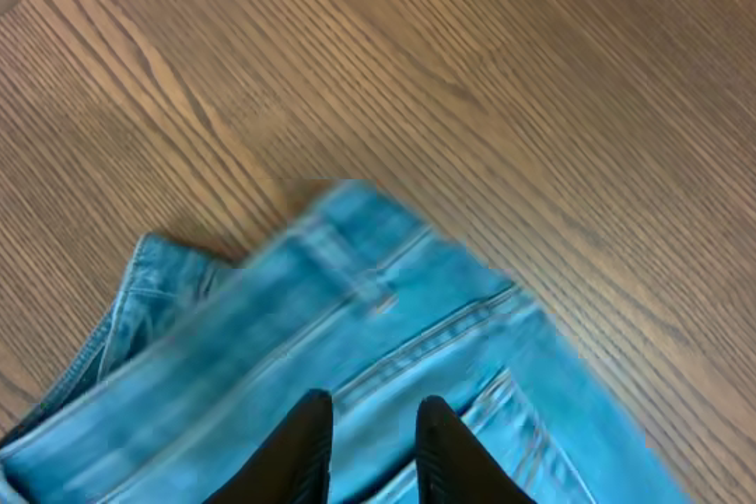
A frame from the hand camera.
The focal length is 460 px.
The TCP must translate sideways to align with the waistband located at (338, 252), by two centimetres left.
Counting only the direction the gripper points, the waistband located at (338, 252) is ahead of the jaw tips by fifteen centimetres.
